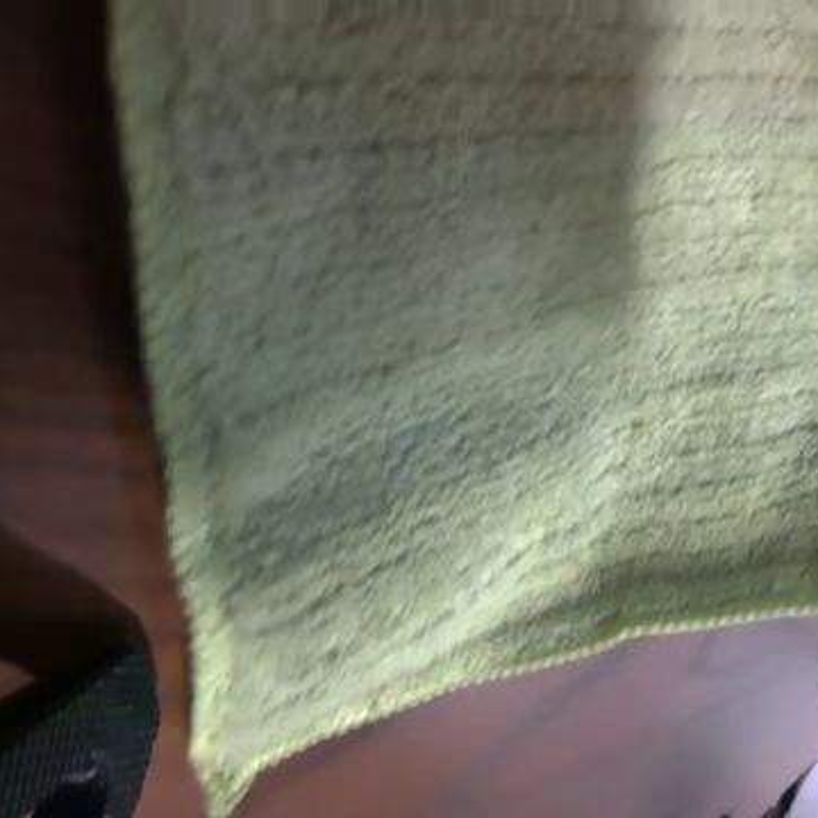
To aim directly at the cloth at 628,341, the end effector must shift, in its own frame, up.
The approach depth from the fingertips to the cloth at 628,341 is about 62 mm.
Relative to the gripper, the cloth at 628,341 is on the right.
